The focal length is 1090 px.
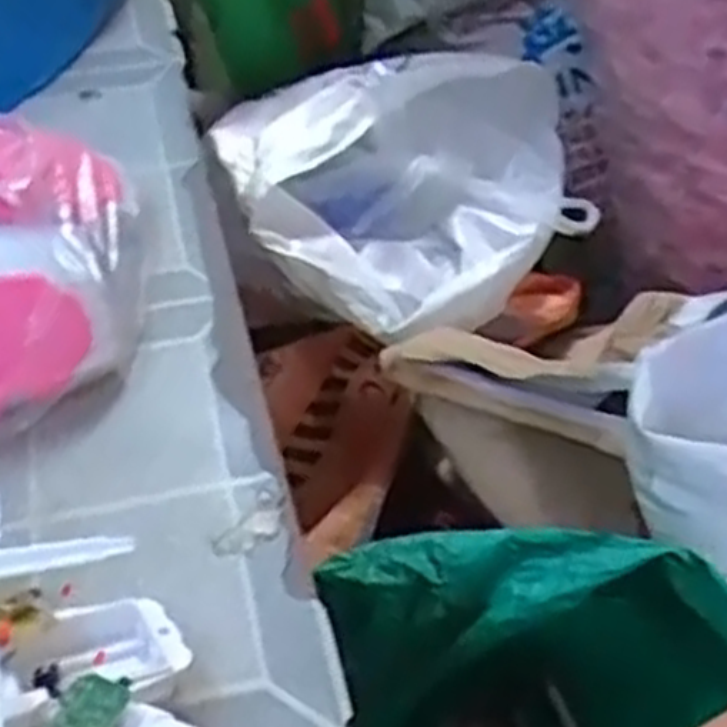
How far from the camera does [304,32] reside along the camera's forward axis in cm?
148.2

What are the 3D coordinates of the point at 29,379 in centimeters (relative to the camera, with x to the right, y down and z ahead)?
(-16.4, 0.8, 54.0)

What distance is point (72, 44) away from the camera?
81.0cm

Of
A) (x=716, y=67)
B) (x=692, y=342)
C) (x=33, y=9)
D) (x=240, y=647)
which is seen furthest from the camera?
(x=716, y=67)

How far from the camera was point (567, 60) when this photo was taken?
1.413m

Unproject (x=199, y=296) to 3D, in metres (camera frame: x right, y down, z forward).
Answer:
(-0.094, -0.039, 0.628)

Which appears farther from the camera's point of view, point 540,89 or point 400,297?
point 540,89

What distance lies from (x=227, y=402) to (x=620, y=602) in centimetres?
46.6

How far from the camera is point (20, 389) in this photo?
539 mm

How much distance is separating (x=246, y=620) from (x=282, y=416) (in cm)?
68.8

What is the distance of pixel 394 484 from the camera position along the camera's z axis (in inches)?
42.76

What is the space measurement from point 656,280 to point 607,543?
1.788ft

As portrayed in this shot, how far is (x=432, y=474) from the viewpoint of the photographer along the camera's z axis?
3.507 ft

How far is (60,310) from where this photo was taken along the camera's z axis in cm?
55.0

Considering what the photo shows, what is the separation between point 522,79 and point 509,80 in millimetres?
18

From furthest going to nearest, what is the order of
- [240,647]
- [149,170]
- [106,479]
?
[149,170]
[106,479]
[240,647]

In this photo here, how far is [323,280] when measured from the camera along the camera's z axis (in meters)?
1.024

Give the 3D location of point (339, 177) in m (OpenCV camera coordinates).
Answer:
(-0.025, -0.193, 1.131)

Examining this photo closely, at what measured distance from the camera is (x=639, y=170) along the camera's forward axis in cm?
125.7

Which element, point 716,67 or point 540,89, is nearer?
point 716,67

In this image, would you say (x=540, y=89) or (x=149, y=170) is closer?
(x=149, y=170)

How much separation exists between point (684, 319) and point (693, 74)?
274 mm

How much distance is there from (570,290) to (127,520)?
29.15 inches
